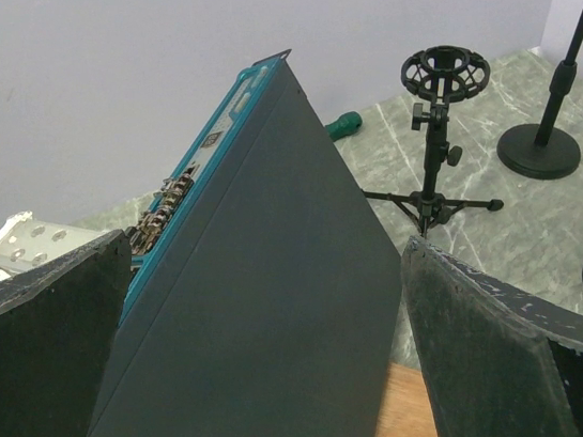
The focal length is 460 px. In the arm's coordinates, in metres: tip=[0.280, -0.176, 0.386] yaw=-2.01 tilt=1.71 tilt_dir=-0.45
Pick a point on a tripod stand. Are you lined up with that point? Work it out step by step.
Tripod stand: pixel (440, 131)
Spot straight below the gripper: below the image
Error right in the image: about 0.144 m
Error up in the image: about 0.289 m
Image right, in the arm's axes = (cos(yaw), sin(yaw)) = (cos(-2.01), sin(-2.01)) = (-0.425, -0.905)
Image up, in the arm's axes = (-sin(yaw), cos(yaw)) = (0.905, -0.425)
Move = error right * image right + error up * image up = 0.144 * (-0.425, -0.905) + 0.289 * (0.905, -0.425) = (0.200, -0.253) m
Goal = tip + move = (0.280, -0.176) + (0.200, -0.253) = (0.480, -0.429) m
Distance to move = sqrt(0.200^2 + (-0.253)^2) = 0.323 m
Lined up (within 0.02 m)? 0.323 >= 0.02, so no
